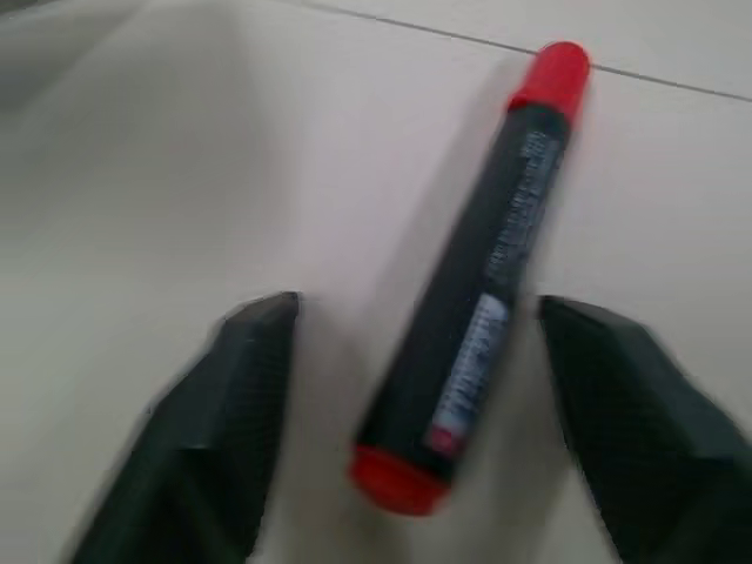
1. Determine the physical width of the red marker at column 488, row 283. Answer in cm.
1.7 cm
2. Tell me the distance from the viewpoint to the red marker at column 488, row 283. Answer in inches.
3.6 in
